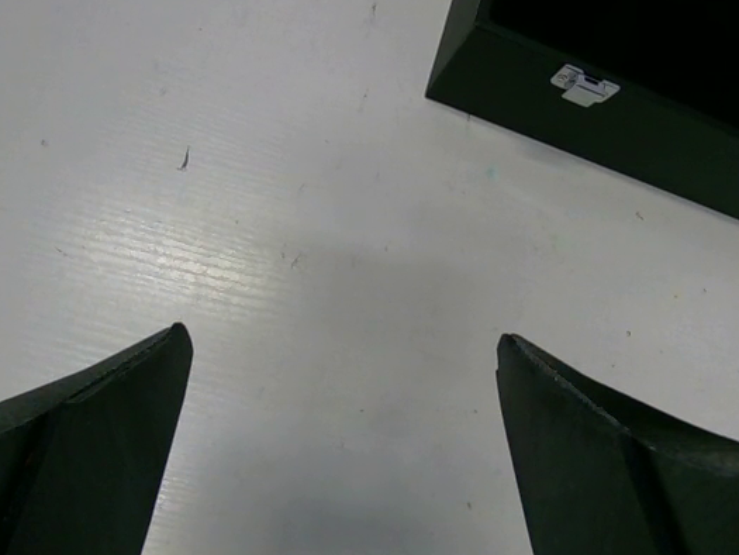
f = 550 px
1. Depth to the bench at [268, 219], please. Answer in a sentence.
The bench at [268, 219] sits 11.7 inches from the camera.
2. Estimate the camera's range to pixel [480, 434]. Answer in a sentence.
Pixel [480, 434] has a depth from the camera of 12.2 inches.
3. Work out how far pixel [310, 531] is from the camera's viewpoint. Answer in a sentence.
As far as I can tell, pixel [310, 531] is 11.1 inches from the camera.
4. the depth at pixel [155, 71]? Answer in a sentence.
Relative to the camera, pixel [155, 71] sits at a depth of 11.6 inches.
